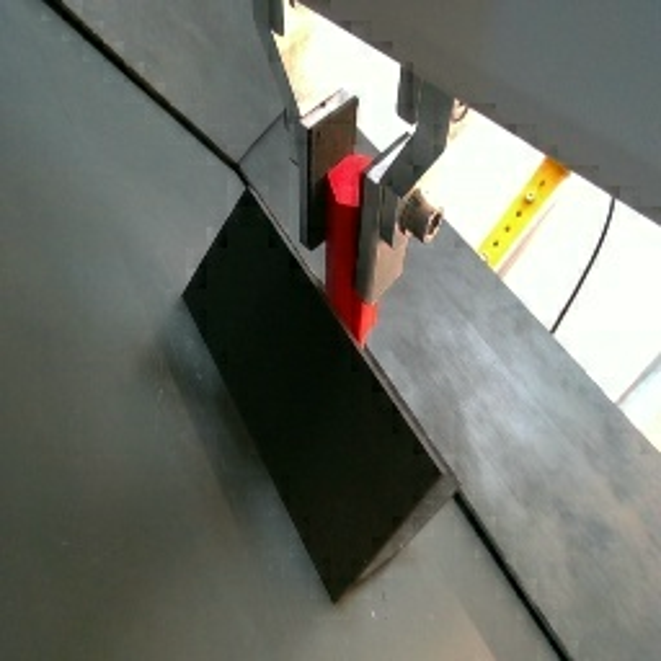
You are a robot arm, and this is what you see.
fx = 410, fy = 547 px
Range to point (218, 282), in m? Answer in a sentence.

Point (218, 282) appears at a camera distance of 0.175 m.

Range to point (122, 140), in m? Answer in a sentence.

Point (122, 140) appears at a camera distance of 0.257 m.

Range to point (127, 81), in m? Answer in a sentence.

Point (127, 81) appears at a camera distance of 0.373 m.

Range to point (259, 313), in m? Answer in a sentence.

Point (259, 313) appears at a camera distance of 0.162 m.

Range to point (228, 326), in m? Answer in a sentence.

Point (228, 326) appears at a camera distance of 0.169 m.

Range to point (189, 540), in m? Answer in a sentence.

Point (189, 540) appears at a camera distance of 0.103 m.

